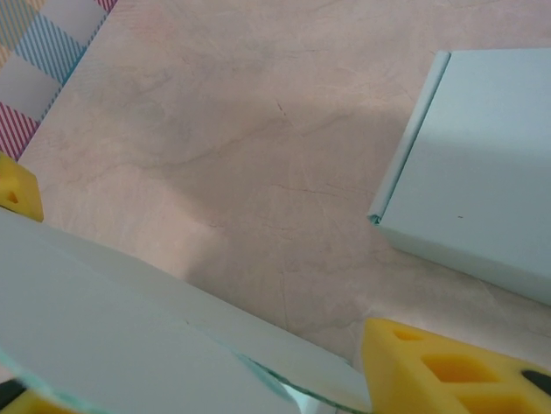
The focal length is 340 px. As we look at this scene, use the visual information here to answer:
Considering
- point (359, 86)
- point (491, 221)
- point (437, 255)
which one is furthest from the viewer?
point (359, 86)

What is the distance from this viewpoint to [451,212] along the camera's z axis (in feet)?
0.49

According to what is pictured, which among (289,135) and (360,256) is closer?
(360,256)

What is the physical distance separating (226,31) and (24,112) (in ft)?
1.58

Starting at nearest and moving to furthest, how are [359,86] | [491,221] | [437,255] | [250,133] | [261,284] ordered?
[491,221] → [437,255] → [261,284] → [359,86] → [250,133]

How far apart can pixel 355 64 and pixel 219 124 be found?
135 millimetres

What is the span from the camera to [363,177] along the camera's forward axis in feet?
0.74

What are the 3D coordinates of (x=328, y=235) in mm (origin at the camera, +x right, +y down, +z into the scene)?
(34, 19, 223)

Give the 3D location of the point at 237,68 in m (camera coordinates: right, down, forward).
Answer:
(-0.039, -0.140, 0.346)

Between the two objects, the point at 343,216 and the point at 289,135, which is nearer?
the point at 343,216

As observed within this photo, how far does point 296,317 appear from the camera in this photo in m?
0.21

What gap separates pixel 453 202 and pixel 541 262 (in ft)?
0.13

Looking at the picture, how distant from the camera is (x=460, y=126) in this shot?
6.40 inches

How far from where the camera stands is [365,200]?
0.719 ft

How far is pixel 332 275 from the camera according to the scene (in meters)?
0.21

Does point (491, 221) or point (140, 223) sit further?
point (140, 223)

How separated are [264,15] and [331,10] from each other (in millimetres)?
86

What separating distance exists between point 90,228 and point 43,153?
0.25 meters

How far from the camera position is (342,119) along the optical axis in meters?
0.25

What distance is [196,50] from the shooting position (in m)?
0.41

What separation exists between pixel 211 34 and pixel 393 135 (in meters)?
0.28

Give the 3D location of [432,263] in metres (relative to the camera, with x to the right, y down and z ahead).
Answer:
(0.084, 0.031, 0.185)

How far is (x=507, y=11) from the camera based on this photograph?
0.22 meters
